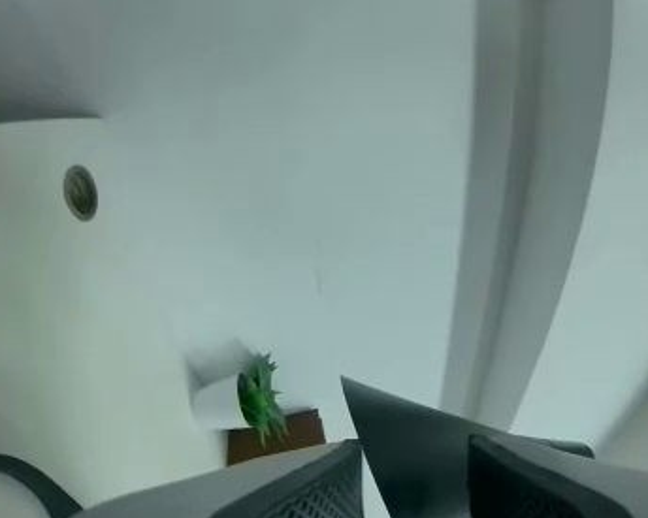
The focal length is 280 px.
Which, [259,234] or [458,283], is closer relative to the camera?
[259,234]

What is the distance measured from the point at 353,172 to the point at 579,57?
1.427 feet

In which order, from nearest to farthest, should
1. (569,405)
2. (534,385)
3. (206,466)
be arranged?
1. (206,466)
2. (534,385)
3. (569,405)

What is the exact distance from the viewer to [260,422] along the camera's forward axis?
0.48 metres

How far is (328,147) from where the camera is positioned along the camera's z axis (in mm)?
432

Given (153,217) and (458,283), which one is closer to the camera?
(153,217)

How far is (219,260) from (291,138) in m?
0.22

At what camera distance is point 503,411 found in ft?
2.00

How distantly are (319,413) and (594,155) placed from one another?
77.9cm

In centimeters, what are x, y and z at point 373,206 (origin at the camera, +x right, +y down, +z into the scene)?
(8.1, -9.0, 47.5)

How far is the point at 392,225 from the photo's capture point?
49.2cm

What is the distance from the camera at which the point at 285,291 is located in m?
0.51

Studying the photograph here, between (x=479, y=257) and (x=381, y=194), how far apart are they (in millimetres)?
262

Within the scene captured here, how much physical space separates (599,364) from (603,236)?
0.53 metres

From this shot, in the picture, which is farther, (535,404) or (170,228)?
(535,404)

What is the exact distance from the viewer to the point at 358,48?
1.248 ft

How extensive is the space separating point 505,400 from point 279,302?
0.64m

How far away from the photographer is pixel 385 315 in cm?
56.0

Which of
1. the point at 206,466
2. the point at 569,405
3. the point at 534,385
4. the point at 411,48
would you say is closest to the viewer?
the point at 411,48

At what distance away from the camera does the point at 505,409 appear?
1.964ft

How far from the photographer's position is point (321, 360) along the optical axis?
1.895ft

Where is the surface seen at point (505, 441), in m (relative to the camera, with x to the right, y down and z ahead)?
(0.062, 0.066, 0.075)

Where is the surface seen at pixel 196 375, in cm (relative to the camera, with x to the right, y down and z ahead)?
(-26.1, 22.1, 54.1)
